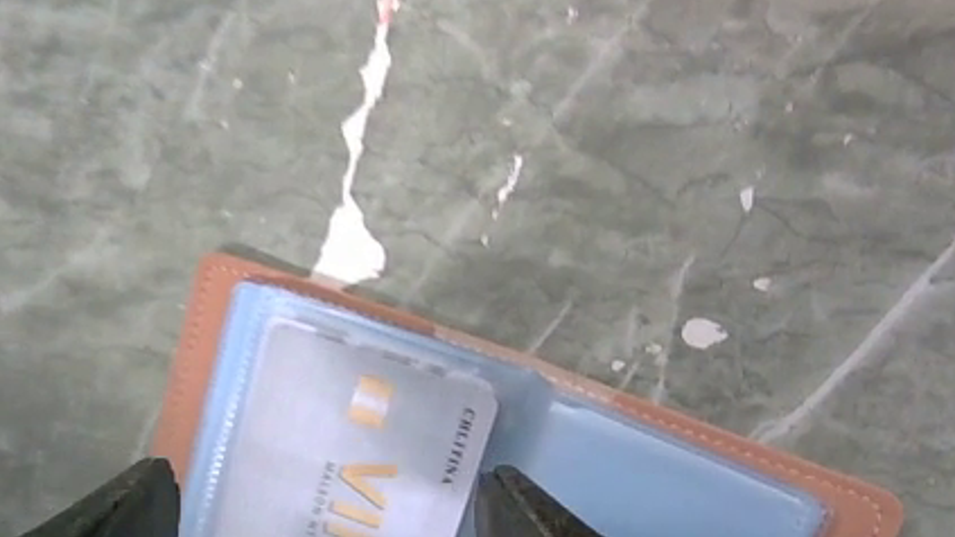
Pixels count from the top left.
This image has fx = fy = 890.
1. the tan card holder @ x=852, y=531 less than 0.073 metres from the end effector fingertips
nope
2. Measure how far the silvery credit card @ x=348, y=513 is from the gripper's fingertips. Answer in metres. A rough figure will do.
around 0.06 metres
